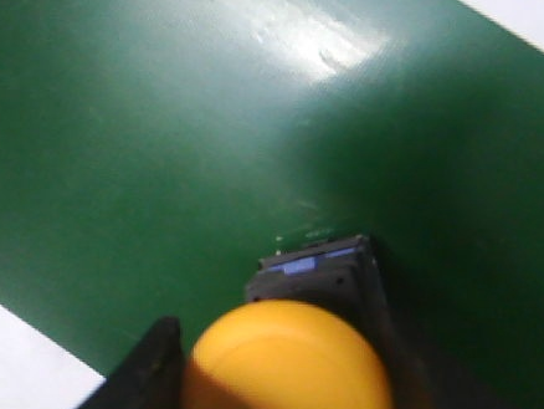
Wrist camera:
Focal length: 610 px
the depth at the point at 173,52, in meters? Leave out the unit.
0.176
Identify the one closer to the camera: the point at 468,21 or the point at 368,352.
point at 368,352
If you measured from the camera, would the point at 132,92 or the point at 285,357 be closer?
point at 285,357
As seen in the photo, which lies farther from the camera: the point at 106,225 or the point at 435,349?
point at 106,225
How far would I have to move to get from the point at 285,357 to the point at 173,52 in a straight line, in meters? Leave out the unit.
0.110
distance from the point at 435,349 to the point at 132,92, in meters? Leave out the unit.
0.120
